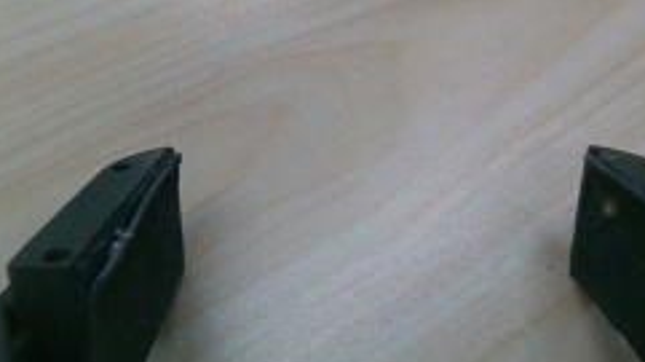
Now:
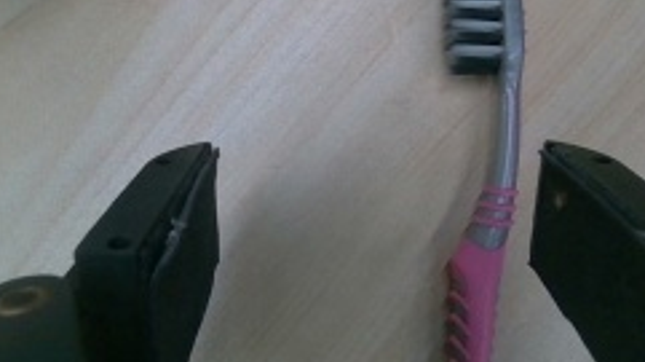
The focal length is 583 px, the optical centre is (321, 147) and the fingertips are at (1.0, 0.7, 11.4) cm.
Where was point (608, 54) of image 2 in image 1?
out of view
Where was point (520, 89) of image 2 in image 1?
out of view
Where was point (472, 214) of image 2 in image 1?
out of view
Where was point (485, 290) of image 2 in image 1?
out of view
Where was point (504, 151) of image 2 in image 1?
out of view
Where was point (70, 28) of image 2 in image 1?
[522, 1]
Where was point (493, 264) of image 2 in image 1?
out of view
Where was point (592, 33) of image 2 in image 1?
out of view
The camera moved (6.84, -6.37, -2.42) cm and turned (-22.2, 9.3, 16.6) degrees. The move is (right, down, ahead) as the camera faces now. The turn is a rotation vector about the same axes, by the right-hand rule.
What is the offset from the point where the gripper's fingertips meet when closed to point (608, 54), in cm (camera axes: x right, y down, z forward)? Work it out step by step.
Same point in image 1: out of view, so can't triangulate
Depth ≈ 14.9 cm
Right of the camera = (x − centre x) × depth ÷ focal length = (608 − 321) × 14.9 ÷ 583 = 7.3 cm
Down from the camera = (y − centre y) × depth ÷ focal length = (54 − 147) × 14.9 ÷ 583 = -2.4 cm
From the fingertips = (right, down, depth) − fingertips = (7.3, -2.4, 14.9) − (1.0, 0.7, 11.4) = (6.3, -3.1, 3.5) cm
Would the fingertips close on that exact spot? no
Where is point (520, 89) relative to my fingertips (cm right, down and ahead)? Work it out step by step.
Same point in image 1: out of view, so can't triangulate
Depth ≈ 13.7 cm
Right of the camera = (x − centre x) × depth ÷ focal length = (520 − 321) × 13.7 ÷ 583 = 4.7 cm
Down from the camera = (y − centre y) × depth ÷ focal length = (89 − 147) × 13.7 ÷ 583 = -1.4 cm
From the fingertips = (right, down, depth) − fingertips = (4.7, -1.4, 13.7) − (1.0, 0.7, 11.4) = (3.7, -2.1, 2.3) cm
Would the fingertips close on that exact spot? no
